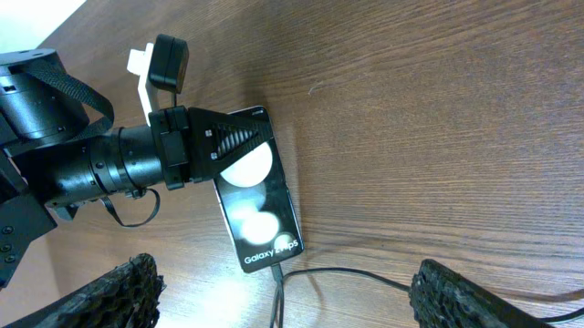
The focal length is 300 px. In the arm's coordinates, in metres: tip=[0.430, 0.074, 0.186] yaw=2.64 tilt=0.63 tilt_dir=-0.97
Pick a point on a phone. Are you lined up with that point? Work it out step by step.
Phone: pixel (252, 191)
Spot straight below the gripper: (412, 175)
Offset right in the image: about -0.144 m
Offset up in the image: about -0.027 m
Image right, in the arm's axes = (cos(yaw), sin(yaw)) = (cos(2.64), sin(2.64)) = (-0.877, 0.481)
Image up, in the arm's axes = (-sin(yaw), cos(yaw)) = (-0.481, -0.877)
Move = offset right * image right + offset up * image up = -0.144 * (-0.877, 0.481) + (-0.027) * (-0.481, -0.877) = (0.139, -0.046) m
Goal = tip + move = (0.430, 0.074) + (0.139, -0.046) = (0.569, 0.028) m
Length of the move = sqrt(0.139^2 + (-0.046)^2) = 0.146 m
Lined up (within 0.02 m)? 0.146 >= 0.02, so no
